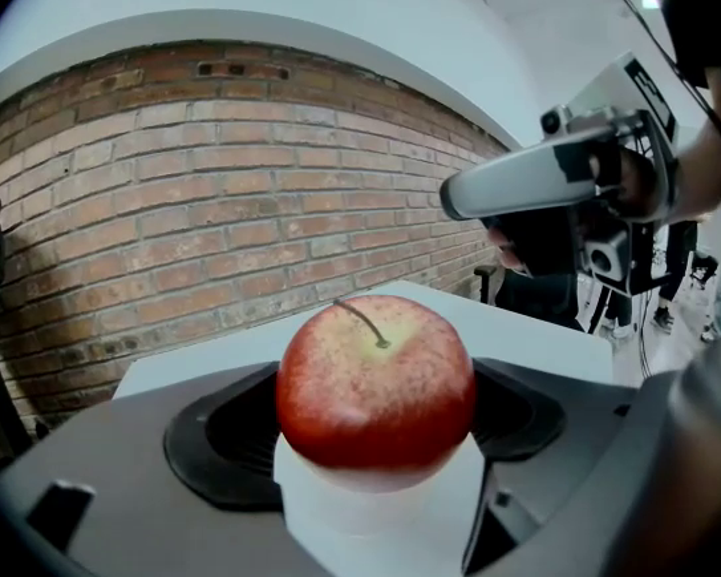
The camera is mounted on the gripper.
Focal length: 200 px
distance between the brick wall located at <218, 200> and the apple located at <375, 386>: 46.1 cm
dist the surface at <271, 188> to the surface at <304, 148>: 12.9 cm
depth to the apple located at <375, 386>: 6.9 cm
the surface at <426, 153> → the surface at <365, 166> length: 29.5 cm
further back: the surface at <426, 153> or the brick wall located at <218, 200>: The surface at <426, 153>
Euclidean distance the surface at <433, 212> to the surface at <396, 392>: 76.0 cm
